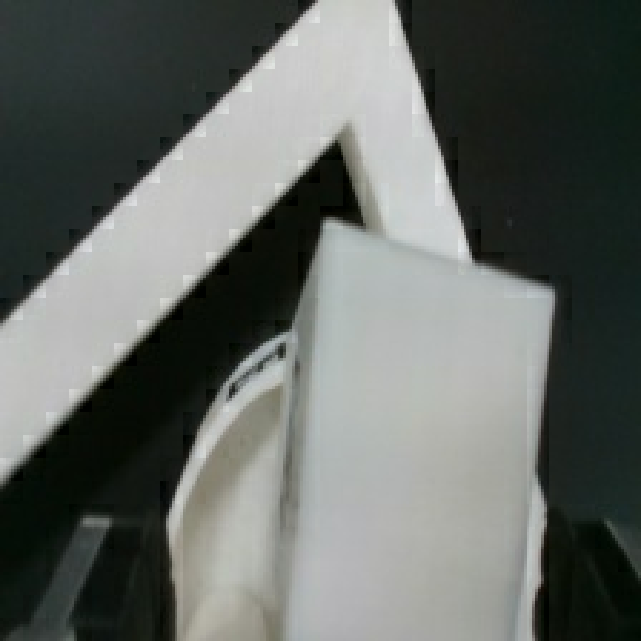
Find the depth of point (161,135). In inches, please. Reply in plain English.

The depth is 6.0 in.

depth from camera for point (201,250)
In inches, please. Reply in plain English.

That's 5.0 in.

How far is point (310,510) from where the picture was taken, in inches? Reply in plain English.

Close to 2.6 in.

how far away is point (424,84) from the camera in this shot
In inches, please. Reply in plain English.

6.4 in.

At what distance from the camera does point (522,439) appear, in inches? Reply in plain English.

I'd estimate 2.7 in.

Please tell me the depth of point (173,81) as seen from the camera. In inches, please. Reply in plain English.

The depth is 6.0 in.

